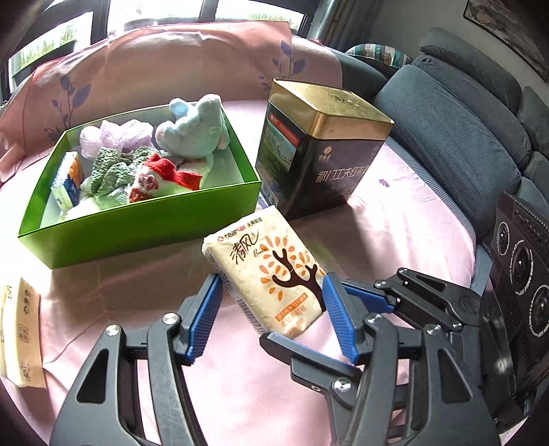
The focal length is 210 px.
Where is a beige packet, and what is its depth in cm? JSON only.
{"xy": [267, 270], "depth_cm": 11.0}
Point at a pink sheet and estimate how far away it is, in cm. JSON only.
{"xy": [393, 223], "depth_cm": 30.8}
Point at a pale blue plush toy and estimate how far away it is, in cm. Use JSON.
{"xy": [199, 130], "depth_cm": 22.2}
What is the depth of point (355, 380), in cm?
6.5
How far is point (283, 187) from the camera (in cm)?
22.8
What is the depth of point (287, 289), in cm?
10.9
